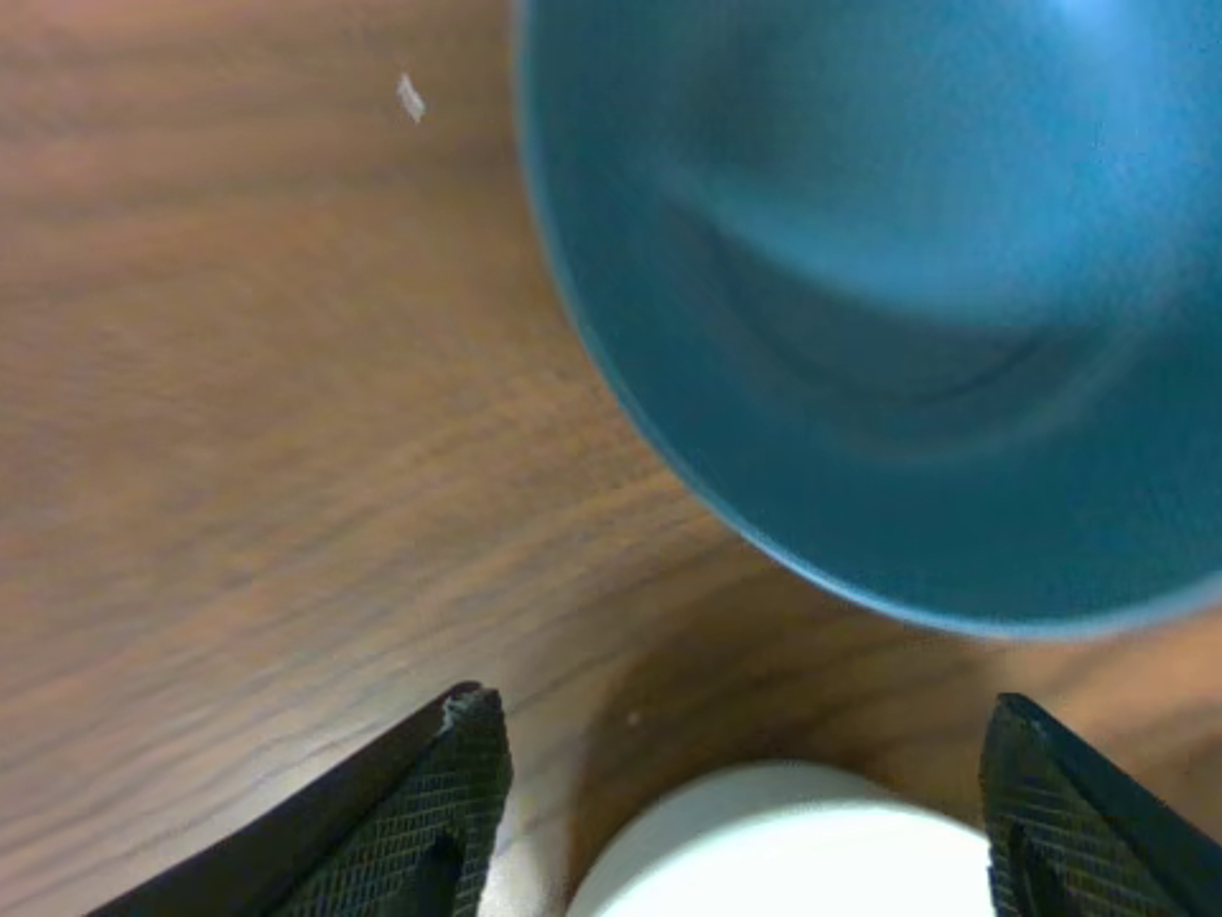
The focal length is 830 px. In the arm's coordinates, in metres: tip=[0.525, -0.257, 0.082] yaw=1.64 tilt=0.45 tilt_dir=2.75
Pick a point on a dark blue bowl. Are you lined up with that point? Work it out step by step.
Dark blue bowl: at (1014, 258)
Where the gripper would land: (649, 603)
Gap right in the picture: about 0.083 m
Gap up in the picture: about 0.078 m
Picture right, in the arm's axes = (cos(yaw), sin(yaw)) = (cos(1.64), sin(1.64)) = (-0.069, 0.998)
Picture up, in the arm's axes = (-sin(yaw), cos(yaw)) = (-0.998, -0.069)
Move = gap right * picture right + gap up * picture up = 0.083 * (-0.069, 0.998) + 0.078 * (-0.998, -0.069) = (-0.084, 0.077) m
Goal = tip + move = (0.525, -0.257) + (-0.084, 0.077) = (0.441, -0.180) m
Length of the move = sqrt((-0.084)^2 + 0.077^2) = 0.114 m
Lined up (within 0.02 m)? 0.114 >= 0.02, so no
